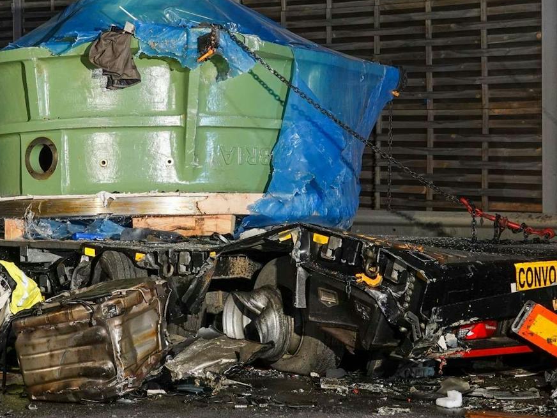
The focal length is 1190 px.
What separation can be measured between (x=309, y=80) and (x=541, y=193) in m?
3.41

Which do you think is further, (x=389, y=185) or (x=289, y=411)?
(x=389, y=185)

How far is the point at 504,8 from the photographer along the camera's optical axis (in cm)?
1254

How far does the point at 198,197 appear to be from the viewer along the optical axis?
960cm

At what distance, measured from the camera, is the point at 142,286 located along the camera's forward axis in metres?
7.95

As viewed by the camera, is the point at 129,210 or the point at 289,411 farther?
the point at 129,210

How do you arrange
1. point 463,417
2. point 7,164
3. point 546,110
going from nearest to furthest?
point 463,417 < point 7,164 < point 546,110

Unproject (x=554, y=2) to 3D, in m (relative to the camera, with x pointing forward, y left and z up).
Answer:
(12.18, -2.79, 2.08)

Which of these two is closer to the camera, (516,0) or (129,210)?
(129,210)

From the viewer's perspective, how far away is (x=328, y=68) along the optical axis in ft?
33.9

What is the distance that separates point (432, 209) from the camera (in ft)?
43.8

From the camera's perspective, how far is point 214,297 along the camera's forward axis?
9.21 metres

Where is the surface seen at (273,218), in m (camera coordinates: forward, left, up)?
(9.97, 0.05, -0.08)

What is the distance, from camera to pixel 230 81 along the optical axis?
32.0 ft

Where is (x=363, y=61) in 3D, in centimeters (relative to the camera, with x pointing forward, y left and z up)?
(1095, -77, 135)

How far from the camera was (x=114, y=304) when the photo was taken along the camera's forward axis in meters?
7.63

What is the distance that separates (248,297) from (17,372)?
1.81 m

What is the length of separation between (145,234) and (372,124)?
288 cm

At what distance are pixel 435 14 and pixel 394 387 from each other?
5.88 metres

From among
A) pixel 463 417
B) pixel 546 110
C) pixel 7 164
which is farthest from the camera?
pixel 546 110

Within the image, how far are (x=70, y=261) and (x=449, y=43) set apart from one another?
5352 millimetres

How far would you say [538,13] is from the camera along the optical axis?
12.3 m

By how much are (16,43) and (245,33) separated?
2.14 metres
